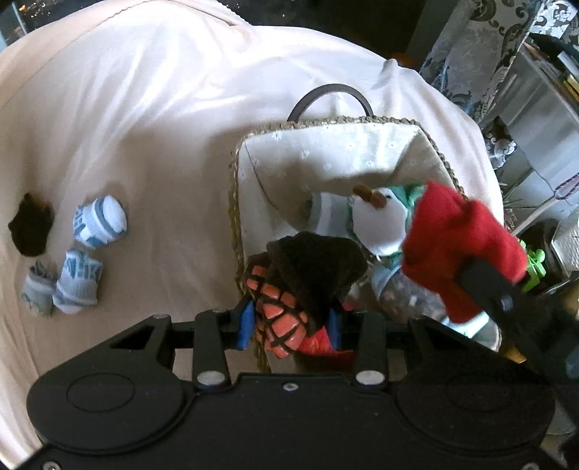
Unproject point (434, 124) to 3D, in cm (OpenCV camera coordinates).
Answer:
(23.7, -19.7, 37.2)

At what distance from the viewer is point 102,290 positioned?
245 mm

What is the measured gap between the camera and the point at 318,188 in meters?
0.251

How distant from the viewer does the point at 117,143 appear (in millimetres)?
304

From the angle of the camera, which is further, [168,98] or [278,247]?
[168,98]

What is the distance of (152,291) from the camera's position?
0.248 metres

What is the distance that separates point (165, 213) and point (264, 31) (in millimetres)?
347

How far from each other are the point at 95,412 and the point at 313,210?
221 millimetres

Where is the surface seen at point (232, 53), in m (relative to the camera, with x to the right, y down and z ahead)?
(-0.093, -0.294, 0.335)

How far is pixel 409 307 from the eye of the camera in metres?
0.185

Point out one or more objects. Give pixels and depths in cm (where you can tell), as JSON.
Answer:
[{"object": "red sock", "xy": [453, 231]}, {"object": "cloth-covered worktop", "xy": [144, 126], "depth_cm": 31.2}, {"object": "white sock", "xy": [377, 224], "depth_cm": 20.6}]

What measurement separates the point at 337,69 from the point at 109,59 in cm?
35.3

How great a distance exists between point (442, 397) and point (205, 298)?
0.765 feet

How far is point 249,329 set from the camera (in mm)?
109

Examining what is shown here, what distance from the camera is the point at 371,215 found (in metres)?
0.208

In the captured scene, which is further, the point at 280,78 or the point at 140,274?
the point at 280,78

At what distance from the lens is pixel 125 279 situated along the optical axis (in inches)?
9.86

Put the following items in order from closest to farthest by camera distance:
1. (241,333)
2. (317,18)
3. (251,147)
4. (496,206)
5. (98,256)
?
(241,333), (251,147), (98,256), (496,206), (317,18)
